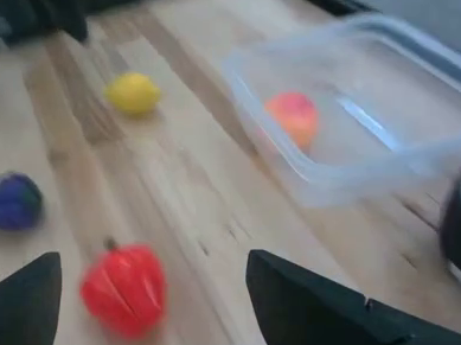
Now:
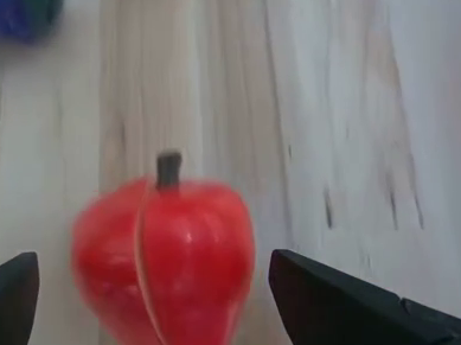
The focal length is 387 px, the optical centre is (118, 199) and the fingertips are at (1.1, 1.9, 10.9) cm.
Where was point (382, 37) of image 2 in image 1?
[196, 168]
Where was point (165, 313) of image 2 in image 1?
[128, 299]
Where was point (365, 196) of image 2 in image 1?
[218, 235]
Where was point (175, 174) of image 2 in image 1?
[114, 246]
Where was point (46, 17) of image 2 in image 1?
[36, 215]
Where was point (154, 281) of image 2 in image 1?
[117, 286]
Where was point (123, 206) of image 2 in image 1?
[96, 267]
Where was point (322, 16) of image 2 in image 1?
[166, 170]
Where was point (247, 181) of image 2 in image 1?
[158, 247]
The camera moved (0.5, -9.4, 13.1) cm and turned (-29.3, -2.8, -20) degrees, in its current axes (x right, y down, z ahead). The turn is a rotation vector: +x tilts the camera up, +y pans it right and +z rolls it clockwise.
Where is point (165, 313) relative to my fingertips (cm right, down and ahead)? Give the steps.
Match in image 1: (128, 299)
Lens distortion: small
Corrected for the turn = (128, 299) rotated by (29.3, 2.8, 20) degrees = (147, 102)
Parallax in y = 102 - 313 = -211 px
Pixels from centre = 102 - 199 = -97 px
Depth = (focal length × move down - pixels from centre × move ahead) / parallax = (387 × (-9.4) - (-97) × 13.1) / (-211) = (-3637.8 - (-1270.7)) / (-211) = -2367.1 / (-211) = 11.2 cm
Right of the camera = (x - centre x) × depth / focal length = (165 - 118) × 11.2 / 387 = 1.4 cm
Down from the camera = (y - centre y) × depth / focal length = (313 - 199) × 11.2 / 387 = 3.3 cm
Offset = (right, down, depth) - fingertips = (1.4, 3.3, 11.2) - (1.1, 1.9, 10.9) = (0.3, 1.4, 0.3) cm
Between the fingers? maybe
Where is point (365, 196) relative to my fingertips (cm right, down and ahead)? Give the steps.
Match in image 1: (218, 235)
Lens distortion: small
Corrected for the turn = (218, 235) rotated by (29.3, 2.8, 20) degrees = (262, 71)
Parallax in y = 71 - 196 = -125 px
Pixels from centre = 71 - 199 = -128 px
Depth = (focal length × move down - pixels from centre × move ahead) / parallax = (387 × (-9.4) - (-128) × 13.1) / (-125) = (-3637.8 - (-1676.8)) / (-125) = -1961 / (-125) = 15.7 cm
Right of the camera ≈ 10.2 cm
Down from the camera ≈ -0.1 cm
Offset = (right, down, depth) - fingertips = (10.2, -0.1, 15.7) - (1.1, 1.9, 10.9) = (9.1, -2.0, 4.8) cm
Between the fingers? no
